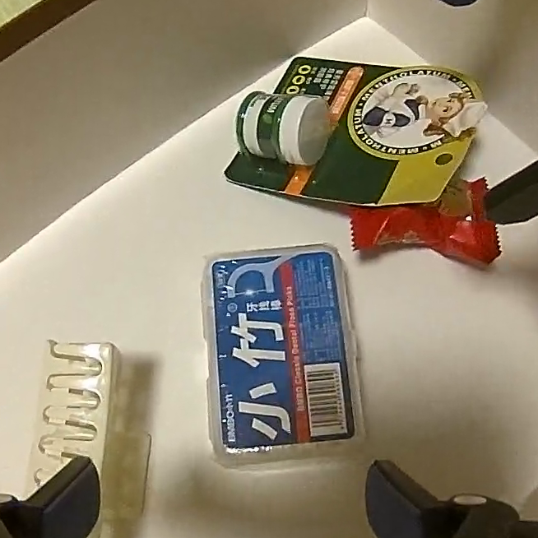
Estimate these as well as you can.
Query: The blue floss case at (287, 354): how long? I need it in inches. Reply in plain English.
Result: At its longest, the blue floss case at (287, 354) measures roughly 3.1 inches.
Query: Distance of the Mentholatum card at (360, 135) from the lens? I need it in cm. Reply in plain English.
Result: In camera coordinates, the Mentholatum card at (360, 135) has a depth of 26.9 centimeters.
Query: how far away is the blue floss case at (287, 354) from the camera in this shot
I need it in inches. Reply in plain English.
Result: Measured from the camera, the blue floss case at (287, 354) is 8.9 inches away.
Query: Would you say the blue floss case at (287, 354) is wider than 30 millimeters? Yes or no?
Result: Yes
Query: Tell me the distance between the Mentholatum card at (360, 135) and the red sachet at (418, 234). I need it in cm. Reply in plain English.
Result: Going straight from the Mentholatum card at (360, 135) to the red sachet at (418, 234) covers 5.6 centimeters.
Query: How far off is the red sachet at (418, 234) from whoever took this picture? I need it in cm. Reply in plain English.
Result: The distance between the lens and the red sachet at (418, 234) is 25.0 centimeters.
